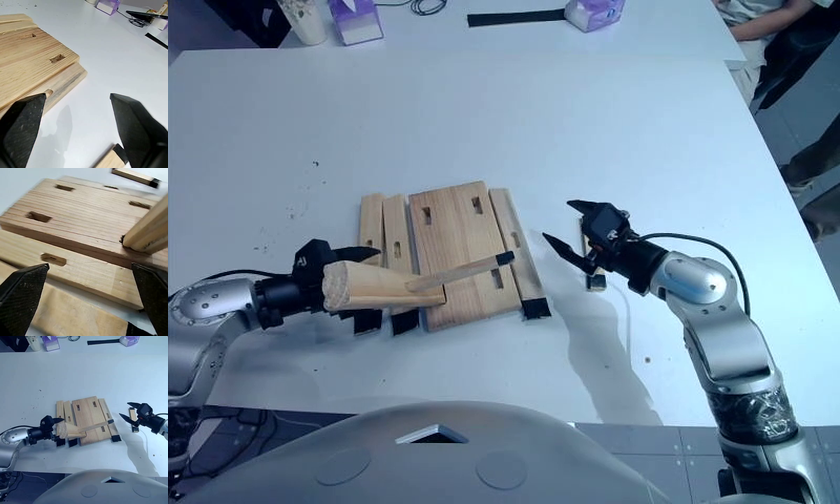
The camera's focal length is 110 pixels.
Q1. Using depth, how far is point x=106, y=267 from the board at pixel x=77, y=217 (centimeters)? Leave out the unit.
A1. 8.5

Q2. I need to know if the board at pixel x=77, y=217 is closer than 40 centimetres to the camera.
A2. Yep

Q3. Camera-to-point x=157, y=183 range (centimeters)? Leave out the unit.
A3. 26.1

Q4. Who's farther from the camera here, point x=44, y=276 or point x=113, y=186?
A4. point x=113, y=186

